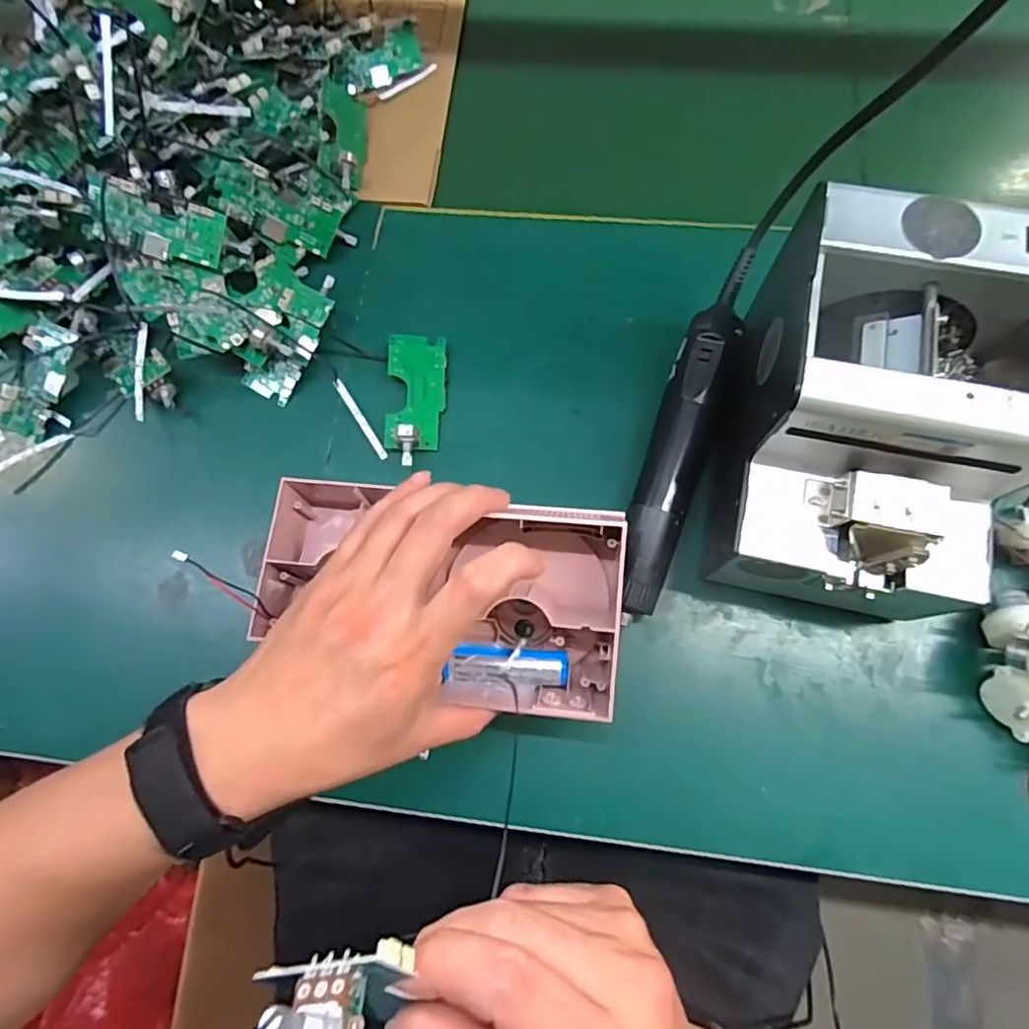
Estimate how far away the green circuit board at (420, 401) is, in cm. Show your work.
Edge pixels: (419, 335), (411, 466)
True size: about 9.2 cm
Apparent size = sqrt((419 - 411)^2 + (466 - 335)^2) = 131 px
Focal length: about 600 px
Distance = focal length * true size / apparent size = 600 * 9.2 / 131 = 42.1 cm
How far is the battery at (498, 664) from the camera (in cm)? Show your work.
Edge pixels: (446, 664), (569, 669)
True size: about 6.6 cm
Apparent size = sqrt((569 - 446)^2 + (669 - 664)^2) = 123 px
Distance = focal length * true size / apparent size = 600 * 6.6 / 123 = 32.2 cm
